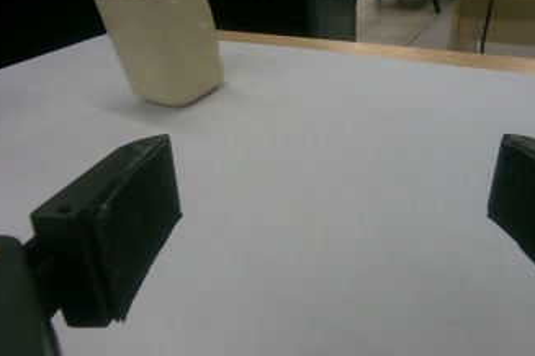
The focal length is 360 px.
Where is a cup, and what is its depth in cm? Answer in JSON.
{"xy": [156, 15], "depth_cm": 30.8}
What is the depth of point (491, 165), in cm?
24.7
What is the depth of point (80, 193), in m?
0.065
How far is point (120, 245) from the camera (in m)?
0.068
